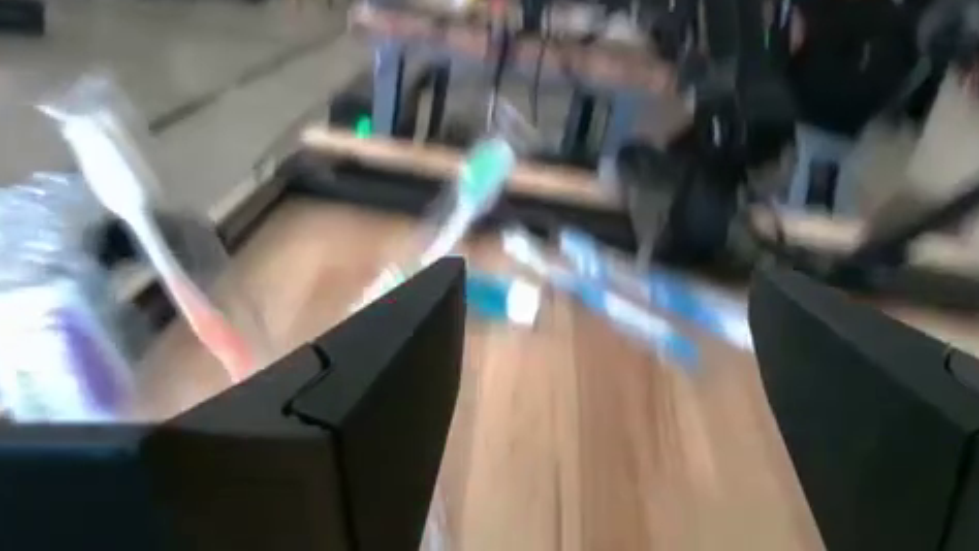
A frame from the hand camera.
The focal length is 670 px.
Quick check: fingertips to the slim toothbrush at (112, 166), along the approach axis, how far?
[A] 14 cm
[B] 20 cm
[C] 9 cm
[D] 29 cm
[C] 9 cm
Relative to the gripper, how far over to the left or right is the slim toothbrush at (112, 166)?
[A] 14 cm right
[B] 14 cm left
[B] 14 cm left
